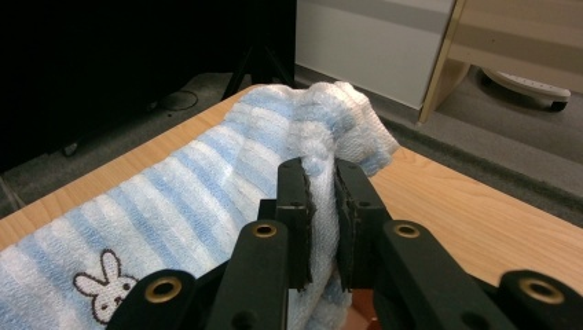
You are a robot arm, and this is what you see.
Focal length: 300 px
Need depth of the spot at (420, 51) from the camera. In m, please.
1.194
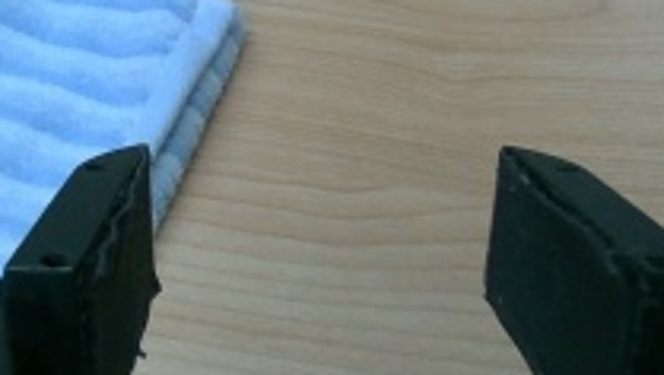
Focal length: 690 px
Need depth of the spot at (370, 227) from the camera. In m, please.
0.193
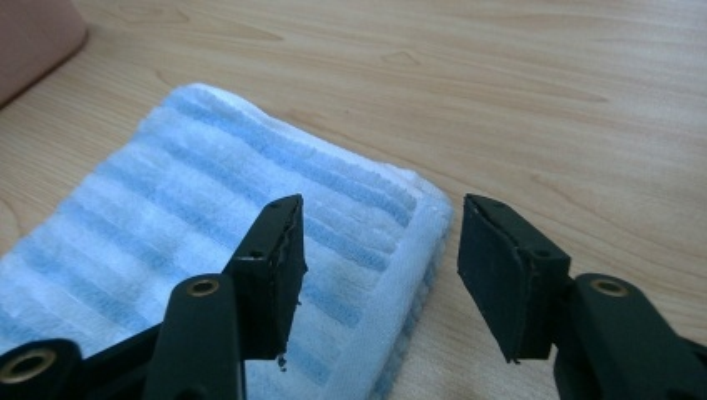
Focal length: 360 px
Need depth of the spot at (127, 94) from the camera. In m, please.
0.198
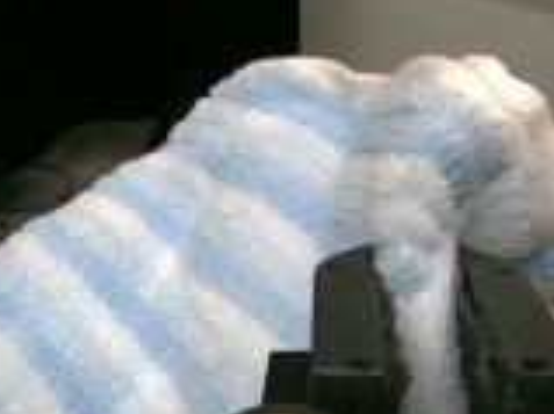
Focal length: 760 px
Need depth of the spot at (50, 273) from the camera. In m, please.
0.139
